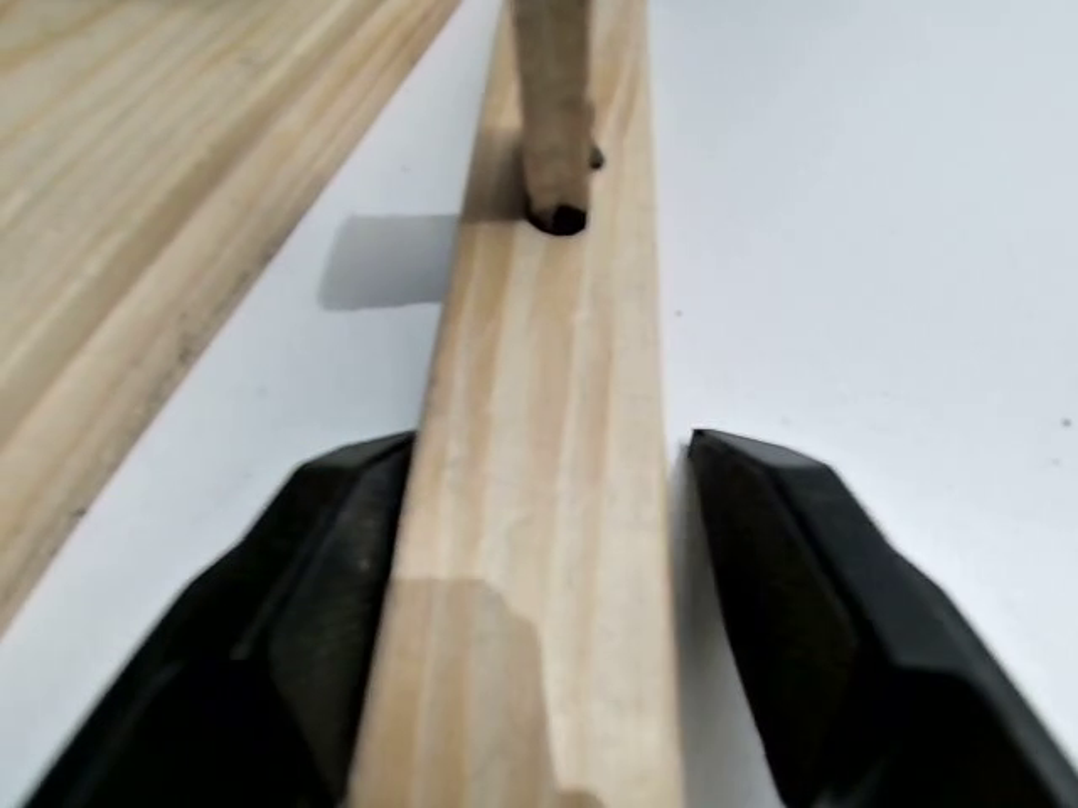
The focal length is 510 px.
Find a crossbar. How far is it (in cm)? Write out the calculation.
Pixel: (556, 86)
Edges: (520, 119), (592, 115)
Apparent size = sqrt((592 - 520)^2 + (119 - 115)^2) = 72 px
True size ≈ 1.1 cm
Distance = focal length * true size / apparent size = 510 * 1.1 / 72 = 7.8 cm
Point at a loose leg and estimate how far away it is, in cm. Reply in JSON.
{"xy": [539, 505], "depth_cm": 7.2}
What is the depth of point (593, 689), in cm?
6.1
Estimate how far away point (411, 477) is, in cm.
7.7
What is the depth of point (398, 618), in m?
0.065
